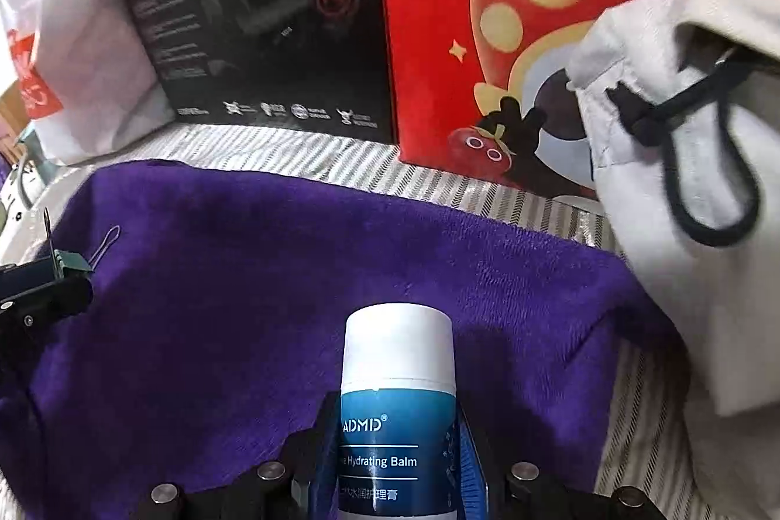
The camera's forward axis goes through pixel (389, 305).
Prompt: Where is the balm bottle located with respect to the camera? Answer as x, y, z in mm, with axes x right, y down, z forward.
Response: (0, 47, 81)

